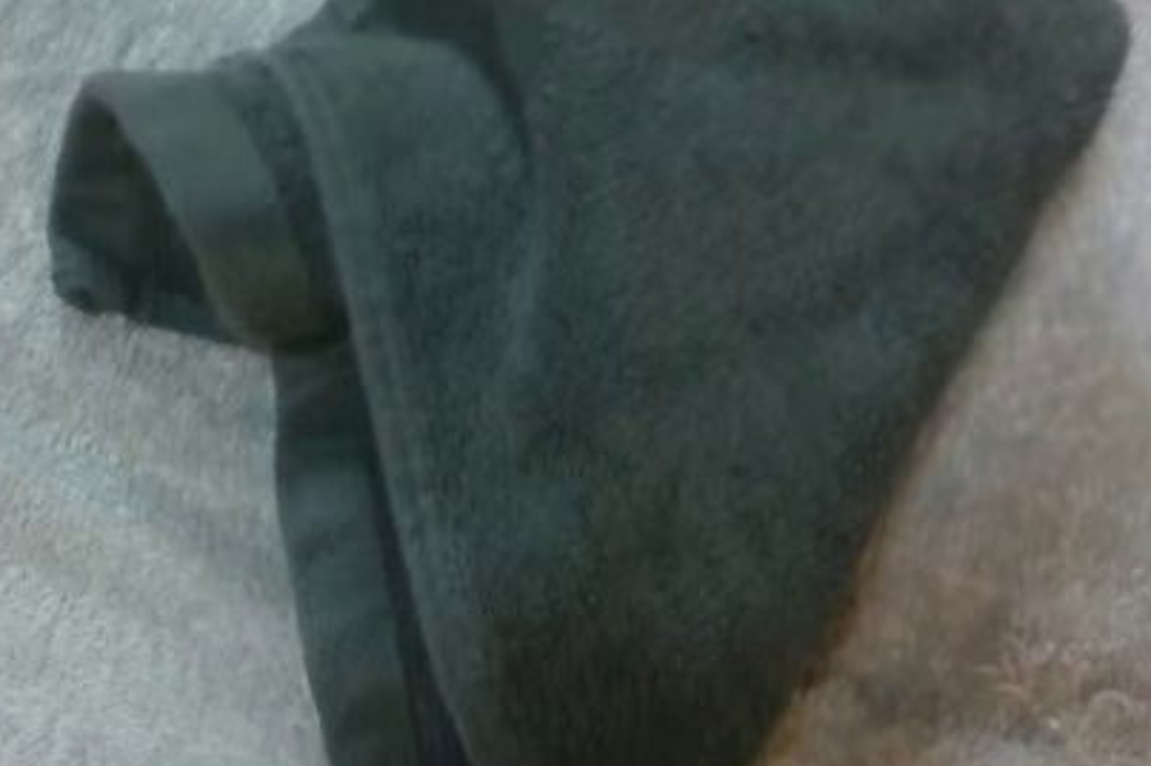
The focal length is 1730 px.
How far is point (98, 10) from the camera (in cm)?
36.2
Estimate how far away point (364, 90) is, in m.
0.33
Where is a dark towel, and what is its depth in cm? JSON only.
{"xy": [618, 215], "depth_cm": 31.8}
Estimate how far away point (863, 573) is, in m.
0.33
